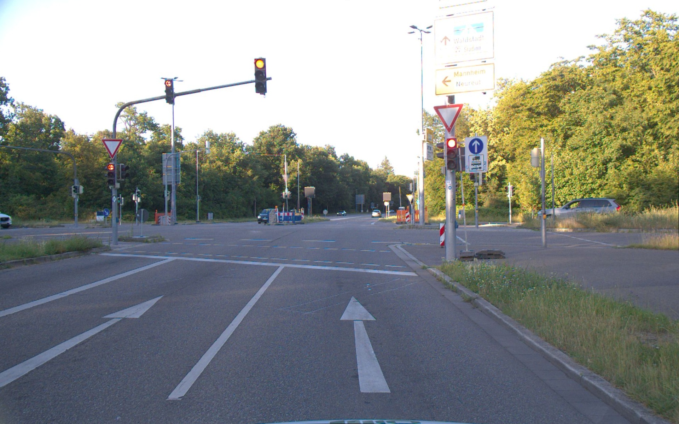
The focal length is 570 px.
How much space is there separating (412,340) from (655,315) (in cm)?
306

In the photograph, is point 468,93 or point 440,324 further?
point 468,93

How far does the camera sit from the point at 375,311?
8278 mm

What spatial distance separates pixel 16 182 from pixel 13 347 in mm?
77304

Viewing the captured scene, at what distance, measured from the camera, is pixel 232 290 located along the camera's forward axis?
1023cm

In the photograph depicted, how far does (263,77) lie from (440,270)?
10.1m

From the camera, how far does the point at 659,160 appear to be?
152 feet

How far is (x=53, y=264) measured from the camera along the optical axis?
1469 centimetres

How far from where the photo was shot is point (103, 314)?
7948 mm

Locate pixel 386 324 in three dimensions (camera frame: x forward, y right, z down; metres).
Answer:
(7.45, 0.54, 1.44)

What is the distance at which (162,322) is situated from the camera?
24.3 ft

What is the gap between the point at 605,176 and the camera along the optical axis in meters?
49.2

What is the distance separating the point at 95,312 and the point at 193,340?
8.38ft

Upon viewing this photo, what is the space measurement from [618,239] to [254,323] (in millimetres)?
18267

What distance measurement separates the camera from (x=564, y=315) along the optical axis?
6.92m

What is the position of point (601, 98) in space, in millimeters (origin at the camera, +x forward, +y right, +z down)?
(51098, 22901, -9444)

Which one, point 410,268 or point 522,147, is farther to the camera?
point 522,147

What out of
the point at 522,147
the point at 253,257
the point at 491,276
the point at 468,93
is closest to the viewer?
the point at 491,276

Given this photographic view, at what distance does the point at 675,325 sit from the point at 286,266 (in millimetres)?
9331

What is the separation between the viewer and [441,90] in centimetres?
1503

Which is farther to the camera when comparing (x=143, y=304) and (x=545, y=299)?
(x=143, y=304)

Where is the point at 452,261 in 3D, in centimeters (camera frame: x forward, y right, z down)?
(1298, 244, 116)

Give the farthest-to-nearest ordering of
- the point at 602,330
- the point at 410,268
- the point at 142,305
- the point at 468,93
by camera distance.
the point at 468,93 > the point at 410,268 > the point at 142,305 > the point at 602,330
